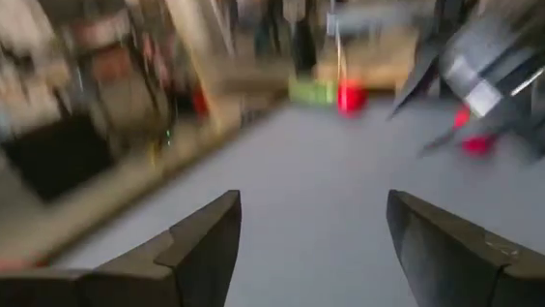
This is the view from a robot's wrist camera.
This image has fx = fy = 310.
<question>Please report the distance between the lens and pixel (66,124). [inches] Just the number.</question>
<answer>98.3</answer>
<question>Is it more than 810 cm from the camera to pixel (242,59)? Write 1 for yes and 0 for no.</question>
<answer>0</answer>
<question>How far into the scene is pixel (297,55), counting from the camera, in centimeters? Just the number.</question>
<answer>173.1</answer>
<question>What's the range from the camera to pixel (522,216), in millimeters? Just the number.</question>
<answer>367</answer>
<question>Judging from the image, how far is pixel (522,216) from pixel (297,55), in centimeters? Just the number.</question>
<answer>150.8</answer>
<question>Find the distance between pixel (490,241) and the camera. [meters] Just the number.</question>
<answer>0.066</answer>
